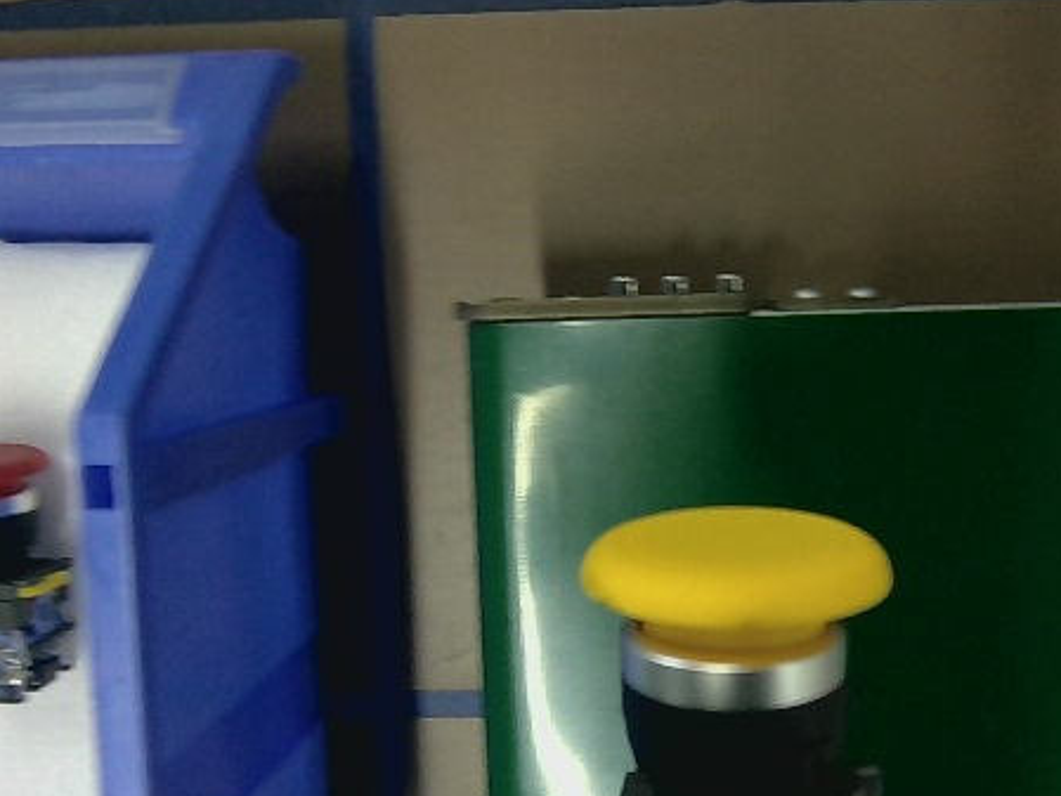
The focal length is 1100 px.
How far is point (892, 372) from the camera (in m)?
0.294
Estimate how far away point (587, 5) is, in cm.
34.7
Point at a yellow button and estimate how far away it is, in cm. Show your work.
Location: (714, 579)
Edges: (587, 589), (889, 570)
Span in pixels = √((889 − 587)² + (589 − 570)²) = 303 px
Actual span ≈ 4.1 cm
Depth = focal length × actual span ÷ span in pixels = 1100 × 4.1 ÷ 303 = 14.9 cm
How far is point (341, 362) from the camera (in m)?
0.375
